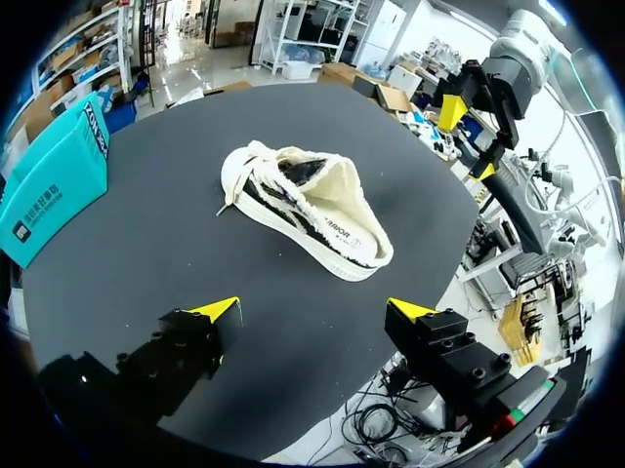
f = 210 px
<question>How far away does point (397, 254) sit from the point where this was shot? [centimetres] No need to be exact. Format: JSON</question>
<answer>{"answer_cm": 31}</answer>
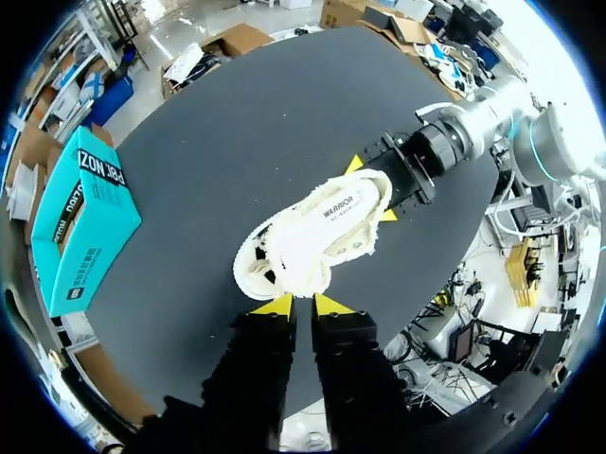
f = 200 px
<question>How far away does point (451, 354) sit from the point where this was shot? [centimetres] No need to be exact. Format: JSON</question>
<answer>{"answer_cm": 71}</answer>
